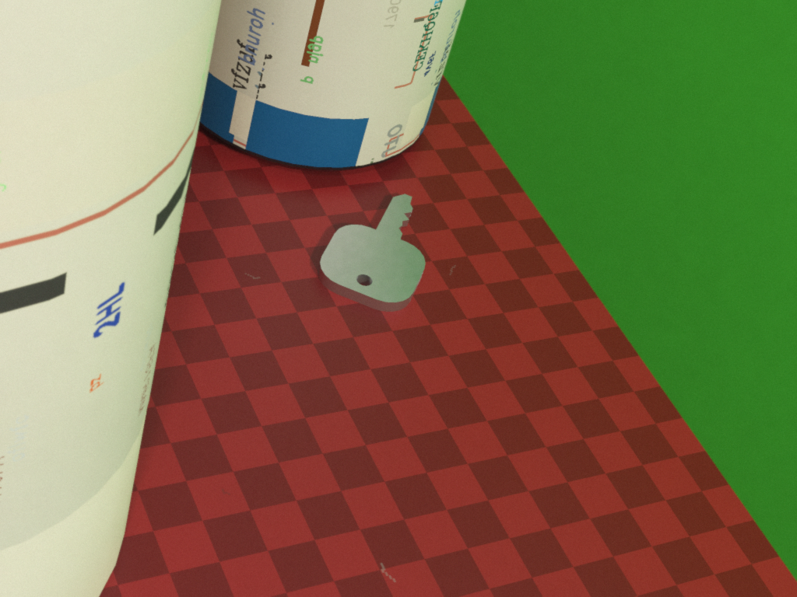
1. What's the range from the camera to the key at pixel (374, 261) in centimeters? A rough figure will do. Number only.
36
2. distance camera pixel (73, 282)
In centimeters, please. A rough figure will do. Number only.
20
3. So how far away from us is pixel (36, 164) in this picture in centimeters? A rough figure will do. Number only.
18
4. Please tell me the depth of pixel (683, 16) as seen from the camera. In centimeters, please. A rough figure will do. Number only.
55
